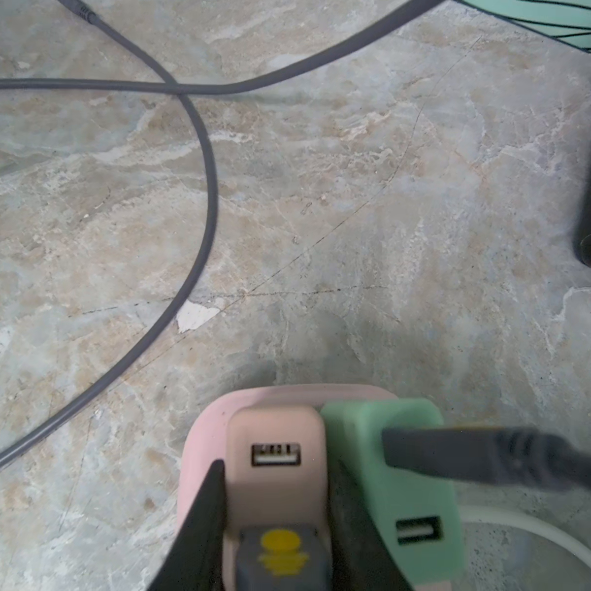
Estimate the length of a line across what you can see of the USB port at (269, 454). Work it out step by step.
Actual size ≈ 1.3 cm
Endpoints: (251, 455), (300, 454)
Apparent size = sqrt((300 - 251)^2 + (455 - 454)^2) = 49 px
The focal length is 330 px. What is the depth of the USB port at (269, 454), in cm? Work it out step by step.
Depth = focal length * actual size / apparent size = 330 * 1.3 / 49 = 8.8 cm
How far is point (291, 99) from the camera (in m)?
0.230
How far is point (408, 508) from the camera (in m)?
0.084
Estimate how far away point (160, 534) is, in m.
0.140
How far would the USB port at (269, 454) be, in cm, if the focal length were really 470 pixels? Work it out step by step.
Depth = focal length * actual size / apparent size = 470 * 1.3 / 49 = 12.5 cm
